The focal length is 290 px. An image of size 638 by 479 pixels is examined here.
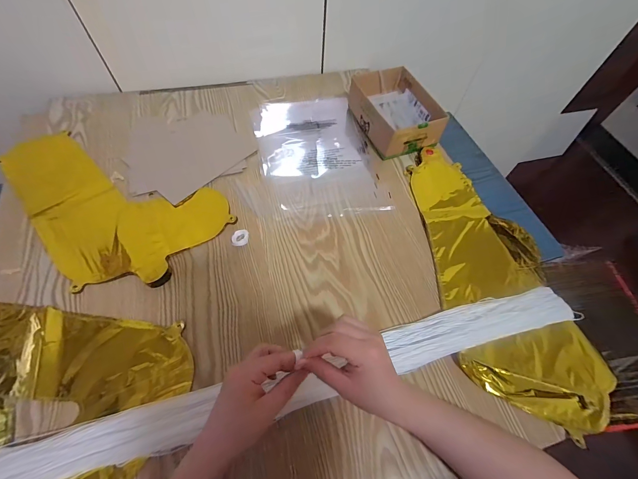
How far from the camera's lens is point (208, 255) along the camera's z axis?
0.45m

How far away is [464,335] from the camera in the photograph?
388 mm

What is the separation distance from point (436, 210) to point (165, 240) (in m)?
0.45

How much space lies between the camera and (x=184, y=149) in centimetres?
56.6

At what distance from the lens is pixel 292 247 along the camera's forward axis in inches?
18.24

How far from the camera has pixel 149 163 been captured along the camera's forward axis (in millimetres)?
541

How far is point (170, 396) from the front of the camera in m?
0.35

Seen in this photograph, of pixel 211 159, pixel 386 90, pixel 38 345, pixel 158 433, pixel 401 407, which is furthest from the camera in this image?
pixel 386 90

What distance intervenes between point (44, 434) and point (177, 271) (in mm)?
225

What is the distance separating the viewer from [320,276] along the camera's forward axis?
1.437 feet

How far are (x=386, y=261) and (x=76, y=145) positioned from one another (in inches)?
24.11

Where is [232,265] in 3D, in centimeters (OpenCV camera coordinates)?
(-13.3, 3.9, 44.3)

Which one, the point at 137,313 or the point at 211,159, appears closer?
the point at 137,313

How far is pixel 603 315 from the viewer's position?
0.76 m

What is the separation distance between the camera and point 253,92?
0.66 meters

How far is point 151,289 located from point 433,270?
0.42 metres

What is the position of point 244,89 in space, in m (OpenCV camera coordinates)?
(-0.172, -0.347, 0.668)

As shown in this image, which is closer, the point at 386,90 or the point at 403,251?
the point at 403,251

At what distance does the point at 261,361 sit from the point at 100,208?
40.0 centimetres

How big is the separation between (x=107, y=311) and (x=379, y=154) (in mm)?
523

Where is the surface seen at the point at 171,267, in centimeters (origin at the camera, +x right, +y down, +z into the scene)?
(-21.9, 4.1, 43.0)

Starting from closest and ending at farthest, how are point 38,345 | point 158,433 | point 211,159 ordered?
point 158,433
point 38,345
point 211,159

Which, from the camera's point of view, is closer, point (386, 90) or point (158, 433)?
point (158, 433)
